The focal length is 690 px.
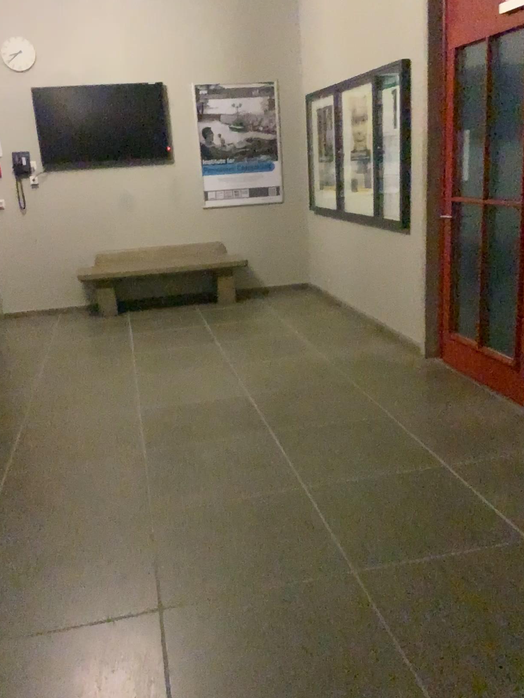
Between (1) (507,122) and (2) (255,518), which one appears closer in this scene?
(2) (255,518)

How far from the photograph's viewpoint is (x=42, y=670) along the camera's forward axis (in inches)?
81.6

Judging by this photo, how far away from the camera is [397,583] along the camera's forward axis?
235cm

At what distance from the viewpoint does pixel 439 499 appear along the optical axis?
2.89 m

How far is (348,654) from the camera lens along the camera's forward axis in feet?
6.68

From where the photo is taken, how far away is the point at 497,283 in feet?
13.0

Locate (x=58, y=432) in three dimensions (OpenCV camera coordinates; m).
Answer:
(-1.17, 0.48, 3.95)

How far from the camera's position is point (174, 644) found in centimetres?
214

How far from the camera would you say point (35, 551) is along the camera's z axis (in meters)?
2.73

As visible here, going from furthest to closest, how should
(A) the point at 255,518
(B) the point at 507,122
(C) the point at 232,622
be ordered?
(B) the point at 507,122
(A) the point at 255,518
(C) the point at 232,622

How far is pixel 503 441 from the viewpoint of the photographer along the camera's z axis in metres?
3.39

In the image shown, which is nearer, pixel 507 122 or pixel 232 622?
pixel 232 622

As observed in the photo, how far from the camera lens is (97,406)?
4.33 metres

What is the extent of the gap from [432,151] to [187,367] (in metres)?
2.22

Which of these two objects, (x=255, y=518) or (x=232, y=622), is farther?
(x=255, y=518)

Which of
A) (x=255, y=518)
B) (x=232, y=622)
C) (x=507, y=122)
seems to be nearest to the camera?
(x=232, y=622)

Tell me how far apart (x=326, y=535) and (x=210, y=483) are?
718 millimetres

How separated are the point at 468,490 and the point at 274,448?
1.01 m

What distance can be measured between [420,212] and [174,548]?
3034 millimetres

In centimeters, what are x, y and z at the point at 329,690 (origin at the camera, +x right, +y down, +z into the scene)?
(19, 95, 191)

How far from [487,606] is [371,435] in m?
1.45

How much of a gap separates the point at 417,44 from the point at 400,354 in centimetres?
211

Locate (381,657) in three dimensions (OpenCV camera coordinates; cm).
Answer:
(35, 91, 201)
